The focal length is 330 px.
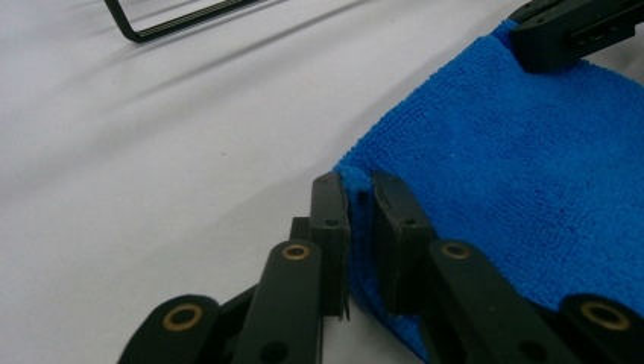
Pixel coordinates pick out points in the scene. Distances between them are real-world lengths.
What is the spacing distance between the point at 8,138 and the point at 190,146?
6.0 centimetres

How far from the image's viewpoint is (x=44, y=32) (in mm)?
133

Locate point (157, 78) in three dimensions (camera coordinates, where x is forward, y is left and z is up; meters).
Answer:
(0.131, 0.066, 0.042)

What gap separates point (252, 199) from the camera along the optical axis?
114 mm

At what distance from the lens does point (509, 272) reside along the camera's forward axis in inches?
3.60

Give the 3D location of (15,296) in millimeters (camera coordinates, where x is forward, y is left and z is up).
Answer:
(92, 86, -32)

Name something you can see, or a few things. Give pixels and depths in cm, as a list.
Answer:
- blue cloth [524, 175]: 10.6 cm

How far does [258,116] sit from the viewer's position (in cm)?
13.0

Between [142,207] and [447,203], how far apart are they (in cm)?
9.7

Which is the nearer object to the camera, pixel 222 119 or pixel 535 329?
pixel 535 329

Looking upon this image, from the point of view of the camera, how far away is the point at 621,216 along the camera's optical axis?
0.334 ft

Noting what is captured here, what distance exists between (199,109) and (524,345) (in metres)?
0.12

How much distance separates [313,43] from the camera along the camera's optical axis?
0.15 metres

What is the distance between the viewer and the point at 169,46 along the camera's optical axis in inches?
5.46

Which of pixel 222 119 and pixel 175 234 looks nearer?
pixel 175 234

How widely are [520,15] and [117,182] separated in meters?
0.18

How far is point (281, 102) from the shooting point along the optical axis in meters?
0.13

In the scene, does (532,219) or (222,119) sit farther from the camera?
(222,119)
